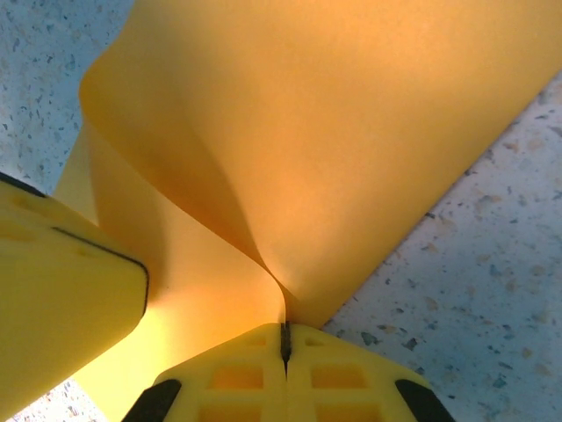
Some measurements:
What depth would a depth sensor at the camera report for pixel (x=506, y=163) in centimeters?
Answer:
7.0 cm
Does the camera see pixel (x=87, y=289) at a greater distance than pixel (x=138, y=117)?
Answer:
no
How much distance lies between pixel (x=138, y=117) and pixel (x=408, y=128), point to point in centimeters?
Answer:
7.6 cm
